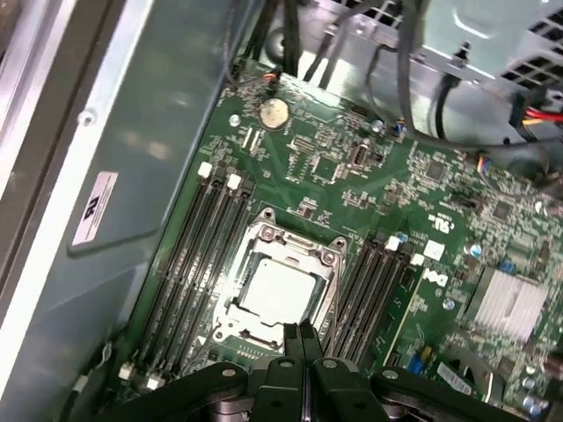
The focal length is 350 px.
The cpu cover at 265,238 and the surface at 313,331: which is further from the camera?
The cpu cover at 265,238.

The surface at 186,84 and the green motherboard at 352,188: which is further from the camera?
The green motherboard at 352,188.

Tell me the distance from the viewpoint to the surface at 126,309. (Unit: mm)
243 mm from the camera.

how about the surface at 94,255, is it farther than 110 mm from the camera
yep

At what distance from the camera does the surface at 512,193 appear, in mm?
I'd say 252 mm.

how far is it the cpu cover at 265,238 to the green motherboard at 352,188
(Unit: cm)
My estimate is 7.1 cm.

